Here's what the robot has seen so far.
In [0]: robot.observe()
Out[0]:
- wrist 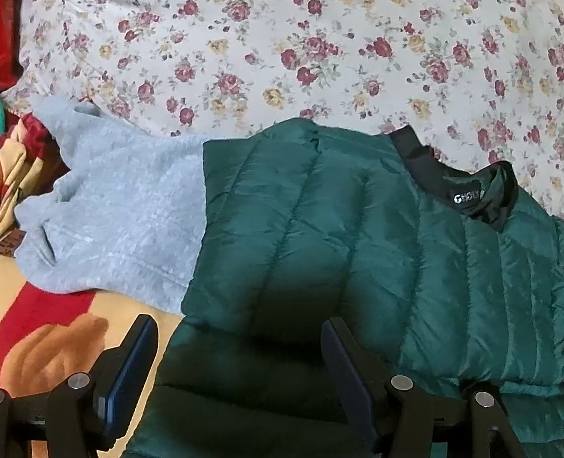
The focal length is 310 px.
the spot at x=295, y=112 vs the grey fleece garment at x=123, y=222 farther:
the spot at x=295, y=112
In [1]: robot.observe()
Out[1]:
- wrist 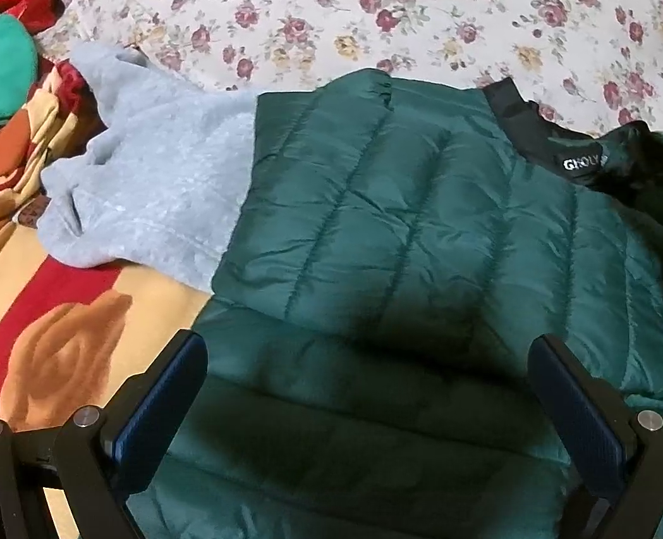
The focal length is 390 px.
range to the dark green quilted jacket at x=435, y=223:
217 millimeters
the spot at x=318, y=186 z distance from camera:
225 millimeters
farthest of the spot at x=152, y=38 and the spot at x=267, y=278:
the spot at x=152, y=38
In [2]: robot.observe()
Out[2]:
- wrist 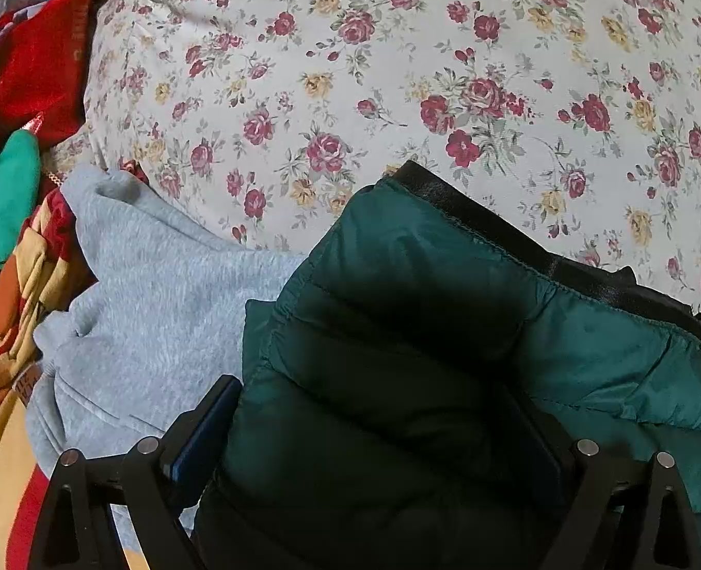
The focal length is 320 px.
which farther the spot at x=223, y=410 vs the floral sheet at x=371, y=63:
the floral sheet at x=371, y=63
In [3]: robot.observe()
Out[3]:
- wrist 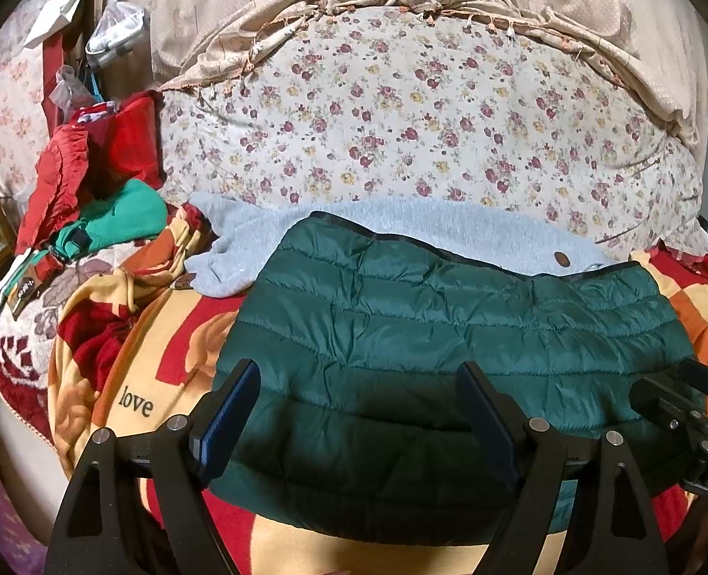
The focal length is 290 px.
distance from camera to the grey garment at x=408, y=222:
473 millimeters
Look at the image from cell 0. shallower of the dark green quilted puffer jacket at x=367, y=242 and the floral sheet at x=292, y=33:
the dark green quilted puffer jacket
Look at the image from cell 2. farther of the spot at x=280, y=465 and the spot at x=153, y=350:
the spot at x=153, y=350
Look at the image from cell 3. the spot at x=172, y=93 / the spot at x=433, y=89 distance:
666 millimeters
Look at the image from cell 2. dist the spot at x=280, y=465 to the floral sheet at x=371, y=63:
240 millimeters
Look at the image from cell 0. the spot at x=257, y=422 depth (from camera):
144 millimeters
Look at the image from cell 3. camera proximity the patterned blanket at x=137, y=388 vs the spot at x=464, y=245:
the patterned blanket at x=137, y=388
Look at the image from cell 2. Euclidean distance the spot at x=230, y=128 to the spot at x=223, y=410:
217 millimeters
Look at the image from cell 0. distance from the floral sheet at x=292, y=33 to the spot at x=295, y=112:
105 millimeters
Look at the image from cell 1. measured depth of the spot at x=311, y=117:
250 millimeters
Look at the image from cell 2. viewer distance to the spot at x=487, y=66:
160 millimeters
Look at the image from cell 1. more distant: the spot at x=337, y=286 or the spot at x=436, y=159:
the spot at x=436, y=159
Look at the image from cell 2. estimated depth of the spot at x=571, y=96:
144 millimeters
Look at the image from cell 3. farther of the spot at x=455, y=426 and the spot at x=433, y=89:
the spot at x=433, y=89
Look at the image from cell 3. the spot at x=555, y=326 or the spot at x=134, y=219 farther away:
the spot at x=134, y=219
